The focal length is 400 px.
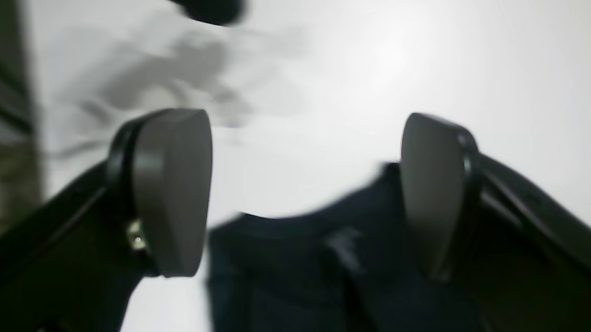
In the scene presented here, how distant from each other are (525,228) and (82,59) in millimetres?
438

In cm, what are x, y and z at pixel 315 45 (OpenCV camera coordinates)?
(2.0, -11.7, 38.4)

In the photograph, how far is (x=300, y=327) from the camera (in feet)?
0.961

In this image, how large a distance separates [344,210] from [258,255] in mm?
77

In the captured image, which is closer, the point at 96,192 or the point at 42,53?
the point at 96,192

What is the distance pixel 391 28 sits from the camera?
0.383m

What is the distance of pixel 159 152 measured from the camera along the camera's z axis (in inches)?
3.23

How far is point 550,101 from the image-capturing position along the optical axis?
0.339 m

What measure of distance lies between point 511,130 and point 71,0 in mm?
470

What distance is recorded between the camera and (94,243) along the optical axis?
75 millimetres

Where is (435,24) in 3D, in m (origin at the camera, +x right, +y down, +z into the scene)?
(0.136, -0.137, 0.379)

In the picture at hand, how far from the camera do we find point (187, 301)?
0.309 meters

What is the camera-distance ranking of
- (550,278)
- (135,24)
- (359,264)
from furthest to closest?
1. (135,24)
2. (359,264)
3. (550,278)

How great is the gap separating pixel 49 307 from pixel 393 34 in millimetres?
375

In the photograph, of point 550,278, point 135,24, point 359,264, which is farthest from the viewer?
point 135,24

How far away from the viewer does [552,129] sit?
0.330 meters

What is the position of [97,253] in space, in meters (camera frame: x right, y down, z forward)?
(-0.037, 0.016, 0.076)

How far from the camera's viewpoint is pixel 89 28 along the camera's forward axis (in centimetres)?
42.0

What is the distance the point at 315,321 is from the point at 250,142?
0.514 ft

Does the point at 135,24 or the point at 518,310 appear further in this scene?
the point at 135,24

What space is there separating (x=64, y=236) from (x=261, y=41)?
1.154 feet

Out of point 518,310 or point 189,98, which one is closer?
point 518,310

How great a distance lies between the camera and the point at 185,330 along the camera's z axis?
0.992 ft
